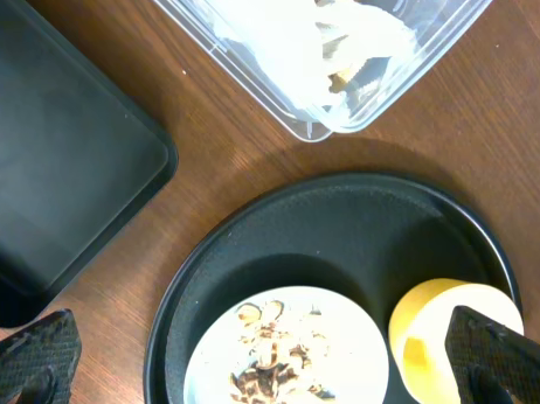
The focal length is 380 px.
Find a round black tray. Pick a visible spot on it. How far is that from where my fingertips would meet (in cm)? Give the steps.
Where the fingertips would meet: at (263, 329), depth: about 9.5 cm
Round black tray: at (354, 234), depth: about 34.7 cm
Forward = object depth - fingertip depth = 34.7 - 9.5 = 25.2 cm
Right of the fingertips: about 8.1 cm
Down from the fingertips: about 0.2 cm
Straight-line distance = sqrt(forward^2 + right^2 + down^2) = sqrt(25.2^2 + 8.1^2 + 0.2^2) = 26.5 cm
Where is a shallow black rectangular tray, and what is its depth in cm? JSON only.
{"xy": [35, 159], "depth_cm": 29.2}
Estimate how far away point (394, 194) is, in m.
0.35
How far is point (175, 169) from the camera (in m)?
0.30
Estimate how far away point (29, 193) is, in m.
0.29
